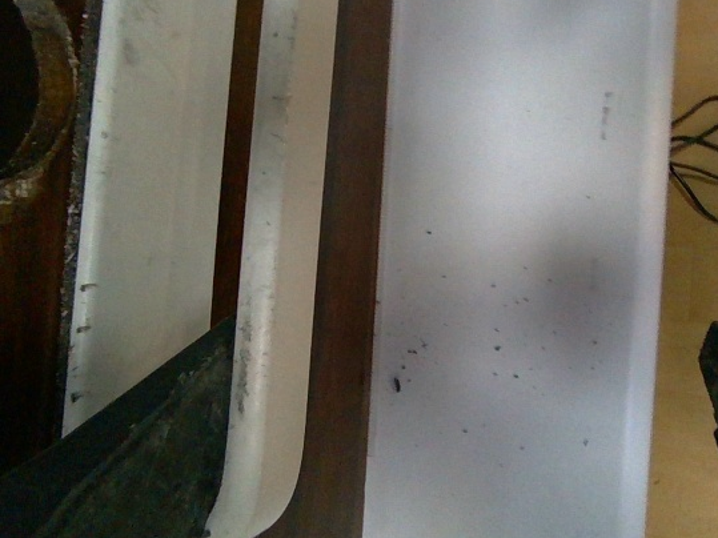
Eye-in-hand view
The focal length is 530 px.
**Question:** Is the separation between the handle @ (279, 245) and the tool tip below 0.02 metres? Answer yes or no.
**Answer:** no

